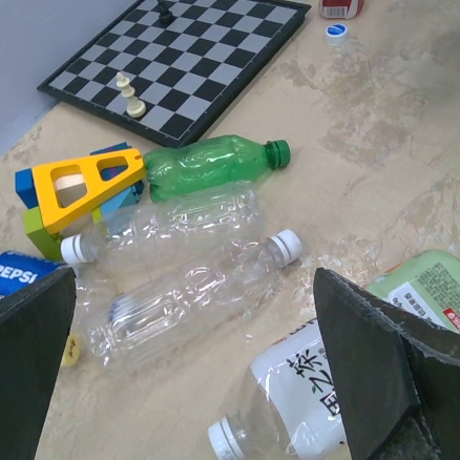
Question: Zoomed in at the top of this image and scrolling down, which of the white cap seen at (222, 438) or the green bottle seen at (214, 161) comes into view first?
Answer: The green bottle

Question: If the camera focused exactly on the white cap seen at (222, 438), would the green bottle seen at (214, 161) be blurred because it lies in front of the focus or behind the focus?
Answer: Behind the focus

